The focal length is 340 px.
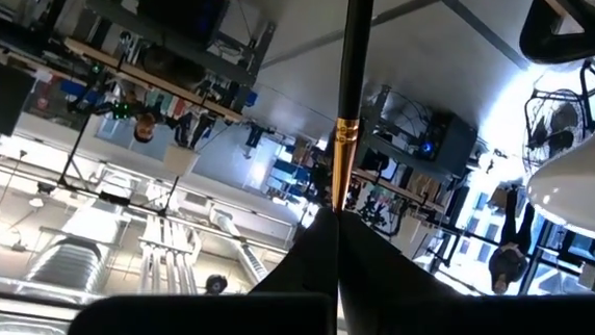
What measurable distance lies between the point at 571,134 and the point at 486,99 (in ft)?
2.817

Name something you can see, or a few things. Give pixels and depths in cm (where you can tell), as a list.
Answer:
- dark handle [359,27]: 8.6 cm
- thin dark brush [353,70]

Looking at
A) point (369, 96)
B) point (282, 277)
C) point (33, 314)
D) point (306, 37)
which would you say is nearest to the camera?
point (282, 277)

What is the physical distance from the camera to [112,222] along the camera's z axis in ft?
12.783

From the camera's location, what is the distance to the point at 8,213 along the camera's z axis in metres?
3.910

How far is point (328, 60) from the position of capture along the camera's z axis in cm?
296.7

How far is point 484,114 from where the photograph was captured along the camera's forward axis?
2.819m

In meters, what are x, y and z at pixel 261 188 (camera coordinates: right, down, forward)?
(-0.583, 0.346, 5.508)

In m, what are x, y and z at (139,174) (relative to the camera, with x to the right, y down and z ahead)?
(-2.021, 0.086, 4.347)

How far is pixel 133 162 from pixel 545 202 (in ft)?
15.505

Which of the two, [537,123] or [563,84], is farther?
[537,123]

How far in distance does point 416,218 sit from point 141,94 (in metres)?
2.957

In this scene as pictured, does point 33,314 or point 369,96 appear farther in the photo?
point 369,96

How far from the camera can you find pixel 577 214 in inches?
6.71

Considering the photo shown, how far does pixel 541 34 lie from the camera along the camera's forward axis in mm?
287

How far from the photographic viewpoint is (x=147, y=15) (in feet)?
6.880

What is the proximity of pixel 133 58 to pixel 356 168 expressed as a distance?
2054 mm

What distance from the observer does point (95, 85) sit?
2.695m
